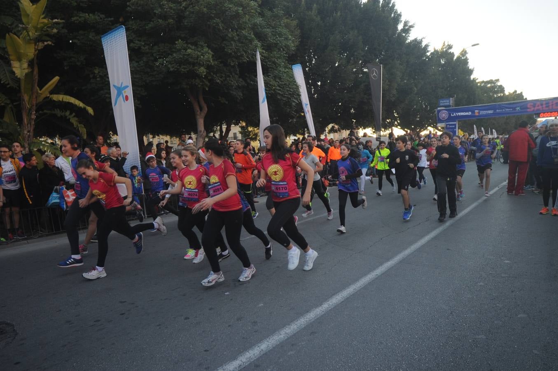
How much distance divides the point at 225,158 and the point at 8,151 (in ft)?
20.7

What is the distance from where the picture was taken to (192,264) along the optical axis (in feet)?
19.3

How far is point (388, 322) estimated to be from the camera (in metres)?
3.54

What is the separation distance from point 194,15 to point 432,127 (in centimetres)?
3607

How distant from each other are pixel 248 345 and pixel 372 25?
32184 millimetres

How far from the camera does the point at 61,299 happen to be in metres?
4.73

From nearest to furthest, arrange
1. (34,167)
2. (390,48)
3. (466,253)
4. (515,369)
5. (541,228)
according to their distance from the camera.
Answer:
(515,369)
(466,253)
(541,228)
(34,167)
(390,48)

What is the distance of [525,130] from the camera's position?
10.8 m

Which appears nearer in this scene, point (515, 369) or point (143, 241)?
point (515, 369)

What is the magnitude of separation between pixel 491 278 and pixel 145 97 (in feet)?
63.6

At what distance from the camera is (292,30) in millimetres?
25781

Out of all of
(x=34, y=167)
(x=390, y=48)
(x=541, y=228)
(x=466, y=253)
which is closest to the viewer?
(x=466, y=253)

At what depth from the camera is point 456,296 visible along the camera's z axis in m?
4.07

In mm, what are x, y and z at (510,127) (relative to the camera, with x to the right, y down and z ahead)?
(41294, -10305, 71500)

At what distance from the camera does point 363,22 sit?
31.2 meters

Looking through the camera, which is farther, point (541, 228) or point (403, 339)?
point (541, 228)

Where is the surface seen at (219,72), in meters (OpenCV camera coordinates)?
(-2.75, -5.20, 18.48)

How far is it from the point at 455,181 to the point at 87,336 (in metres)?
7.32

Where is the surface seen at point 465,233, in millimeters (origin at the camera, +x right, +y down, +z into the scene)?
(3229, 830, 6949)

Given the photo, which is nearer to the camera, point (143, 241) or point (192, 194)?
point (192, 194)

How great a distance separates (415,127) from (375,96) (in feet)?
70.0

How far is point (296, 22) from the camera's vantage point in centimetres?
2583

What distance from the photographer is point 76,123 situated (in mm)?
13250
